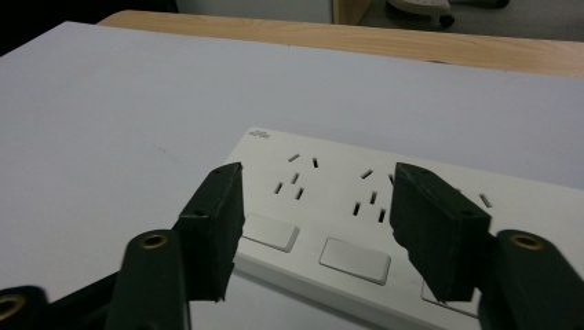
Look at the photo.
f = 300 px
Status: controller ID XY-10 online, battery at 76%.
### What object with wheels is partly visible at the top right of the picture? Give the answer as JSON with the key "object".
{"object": "base of a wheeled chair"}

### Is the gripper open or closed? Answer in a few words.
The gripper is open.

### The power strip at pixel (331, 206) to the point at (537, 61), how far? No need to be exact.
Roughly 0.27 meters.

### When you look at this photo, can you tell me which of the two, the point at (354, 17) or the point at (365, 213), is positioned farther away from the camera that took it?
The point at (354, 17).

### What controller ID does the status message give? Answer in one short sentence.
The controller ID is XY-10.

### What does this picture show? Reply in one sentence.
A robot gripper's two dark fingers are positioned over a white power strip with sockets and switches, lying on a pale tabletop with a wooden edge.

